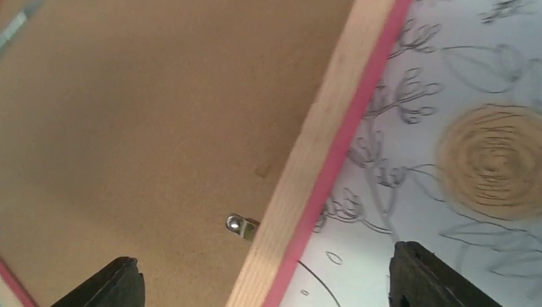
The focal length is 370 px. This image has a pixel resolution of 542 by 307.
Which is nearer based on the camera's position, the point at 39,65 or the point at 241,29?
the point at 241,29

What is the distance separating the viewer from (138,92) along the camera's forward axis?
0.20 meters

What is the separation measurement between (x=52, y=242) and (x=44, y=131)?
0.07m

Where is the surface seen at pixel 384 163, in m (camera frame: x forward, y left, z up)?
(0.147, -0.043, -0.004)

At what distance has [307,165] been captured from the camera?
0.467 ft

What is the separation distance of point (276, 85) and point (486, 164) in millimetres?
83

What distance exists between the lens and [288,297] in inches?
6.27

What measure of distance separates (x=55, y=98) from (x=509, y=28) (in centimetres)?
24.7

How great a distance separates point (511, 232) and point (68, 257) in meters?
0.22

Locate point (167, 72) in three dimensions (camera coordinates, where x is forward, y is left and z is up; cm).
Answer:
(18.9, 5.4, 4.2)

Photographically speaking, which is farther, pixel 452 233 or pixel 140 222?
pixel 140 222

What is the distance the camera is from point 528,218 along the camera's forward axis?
125mm

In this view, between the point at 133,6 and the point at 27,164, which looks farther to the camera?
the point at 27,164

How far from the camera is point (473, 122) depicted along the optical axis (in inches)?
5.31

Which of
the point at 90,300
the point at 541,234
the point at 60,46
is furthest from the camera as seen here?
the point at 60,46

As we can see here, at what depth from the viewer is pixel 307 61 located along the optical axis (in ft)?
0.50

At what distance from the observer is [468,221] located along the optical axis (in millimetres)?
133

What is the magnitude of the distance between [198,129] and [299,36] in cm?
6.3

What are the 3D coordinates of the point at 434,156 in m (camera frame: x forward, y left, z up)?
(0.139, -0.059, -0.001)

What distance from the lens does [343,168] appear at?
0.506ft

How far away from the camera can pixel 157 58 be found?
0.19m

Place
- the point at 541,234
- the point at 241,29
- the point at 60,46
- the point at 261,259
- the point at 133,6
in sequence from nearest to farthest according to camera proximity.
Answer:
the point at 541,234, the point at 261,259, the point at 241,29, the point at 133,6, the point at 60,46

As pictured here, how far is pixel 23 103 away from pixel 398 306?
0.27m
